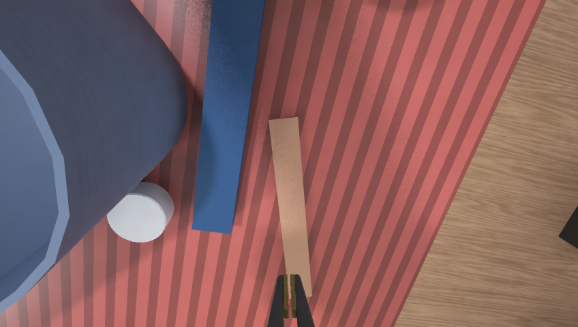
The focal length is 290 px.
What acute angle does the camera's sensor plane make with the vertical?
69°

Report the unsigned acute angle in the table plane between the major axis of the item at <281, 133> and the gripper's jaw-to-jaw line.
87°

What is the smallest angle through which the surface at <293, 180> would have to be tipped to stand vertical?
90°

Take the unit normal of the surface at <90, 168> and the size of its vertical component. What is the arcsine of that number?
0°

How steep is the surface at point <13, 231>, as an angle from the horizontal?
0°

